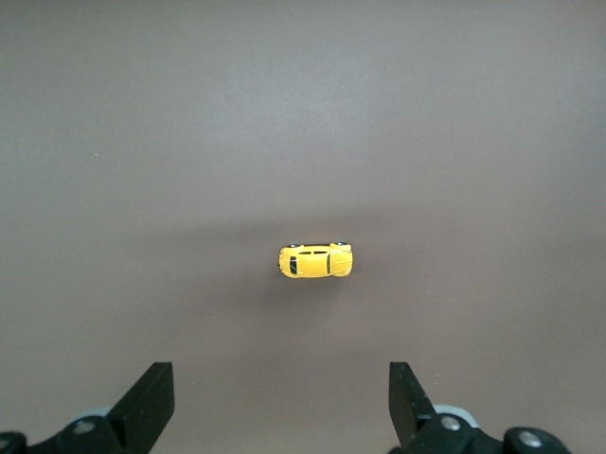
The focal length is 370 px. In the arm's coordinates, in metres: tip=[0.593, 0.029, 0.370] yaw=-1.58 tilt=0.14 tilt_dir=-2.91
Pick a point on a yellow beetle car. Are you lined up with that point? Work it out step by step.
Yellow beetle car: at (301, 260)
Where the gripper would land: (289, 216)
Error right in the image ≈ 0.016 m
Error up in the image ≈ -0.057 m
Image right, in the arm's axes = (cos(yaw), sin(yaw)) = (cos(-1.58), sin(-1.58)) = (-0.009, -1.000)
Image up, in the arm's axes = (-sin(yaw), cos(yaw)) = (1.000, -0.009)
Move = error right × image right + error up × image up = 0.016 × (-0.009, -1.000) + (-0.057) × (1.000, -0.009) = (-0.057, -0.015) m
Goal = tip + move = (0.593, 0.029) + (-0.057, -0.015) = (0.536, 0.014) m
Length of the move = √((-0.057)² + (-0.015)²) = 0.059 m
Lined up (within 0.02 m)? 0.059 ≥ 0.02, so no
